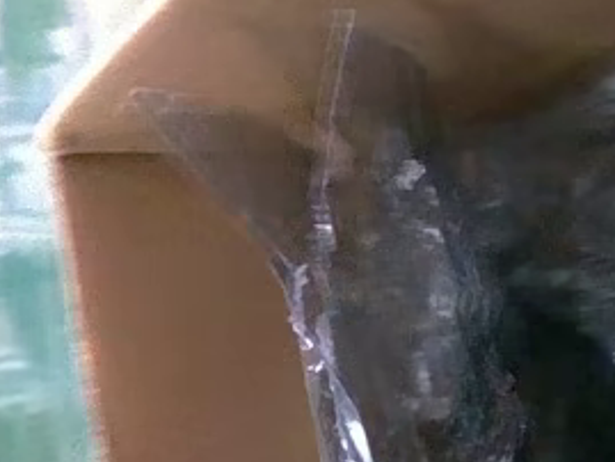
What's the camera's distance to point (558, 392)? In mm, please.
282
What's the camera's distance to point (106, 156)? In mm, please.
263
What's the camera's distance to point (131, 380)? In mm, please.
250
What's the camera's distance to point (286, 17)? In mm, please.
198
What's the camera's distance to point (161, 280)? In mm, please.
263
What's the camera's distance to point (158, 14)? In mm, please.
191
Distance between point (161, 280) and point (558, 392) please
In mm, please.
130
